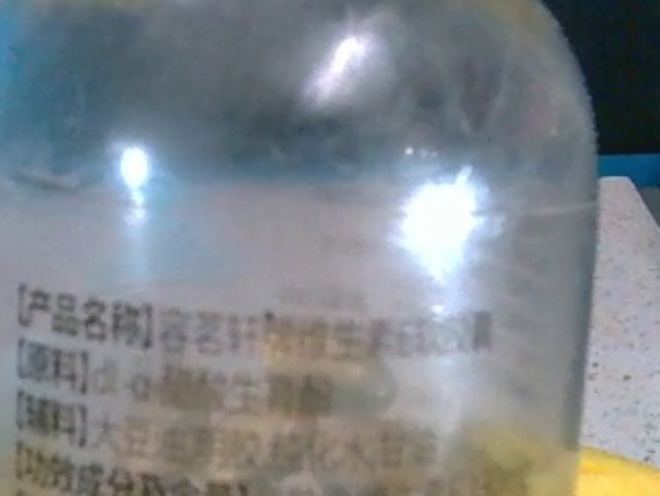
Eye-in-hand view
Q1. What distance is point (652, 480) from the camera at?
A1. 3.2 inches

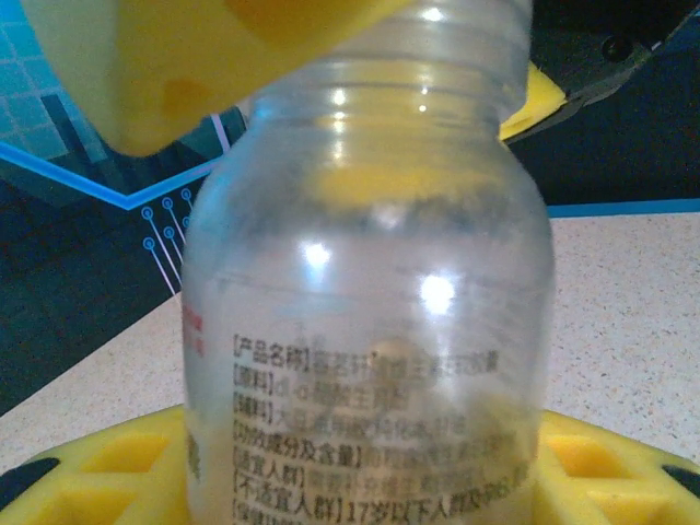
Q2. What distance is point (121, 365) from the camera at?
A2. 19.1 inches

